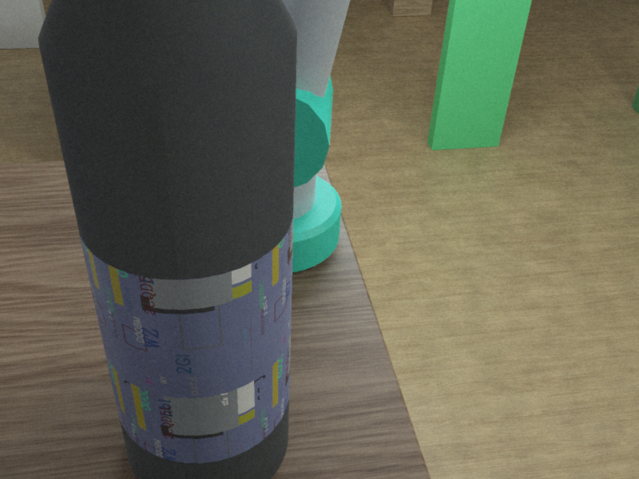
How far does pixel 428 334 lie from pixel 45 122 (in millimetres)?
1445

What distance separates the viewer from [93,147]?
231 mm

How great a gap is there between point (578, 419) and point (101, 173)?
4.569 ft

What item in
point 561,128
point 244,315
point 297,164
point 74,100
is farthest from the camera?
point 561,128

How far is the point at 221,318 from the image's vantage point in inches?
10.90

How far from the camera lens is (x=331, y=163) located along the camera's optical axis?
2156 mm

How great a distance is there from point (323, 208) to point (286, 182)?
9.29 inches

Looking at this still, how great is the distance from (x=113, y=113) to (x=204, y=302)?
83 mm

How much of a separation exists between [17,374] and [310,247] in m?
0.201

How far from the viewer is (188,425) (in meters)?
0.314

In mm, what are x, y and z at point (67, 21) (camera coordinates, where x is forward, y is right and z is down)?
(217, -77, -67)

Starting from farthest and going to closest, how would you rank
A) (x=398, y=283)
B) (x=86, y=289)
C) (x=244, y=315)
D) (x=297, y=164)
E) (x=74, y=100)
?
(x=398, y=283), (x=86, y=289), (x=297, y=164), (x=244, y=315), (x=74, y=100)

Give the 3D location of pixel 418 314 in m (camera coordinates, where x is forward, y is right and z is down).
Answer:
(1.652, 0.233, 0.177)

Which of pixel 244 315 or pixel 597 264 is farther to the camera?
pixel 597 264

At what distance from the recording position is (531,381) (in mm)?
1507

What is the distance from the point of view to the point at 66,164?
0.831ft

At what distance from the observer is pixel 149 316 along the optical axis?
10.75 inches

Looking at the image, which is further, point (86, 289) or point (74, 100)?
point (86, 289)

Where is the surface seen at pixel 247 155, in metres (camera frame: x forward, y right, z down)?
(0.239, -0.024, -0.029)

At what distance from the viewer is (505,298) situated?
1.710 meters

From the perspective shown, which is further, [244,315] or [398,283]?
[398,283]

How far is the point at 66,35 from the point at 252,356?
0.488 feet

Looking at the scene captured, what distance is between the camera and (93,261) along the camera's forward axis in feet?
0.896
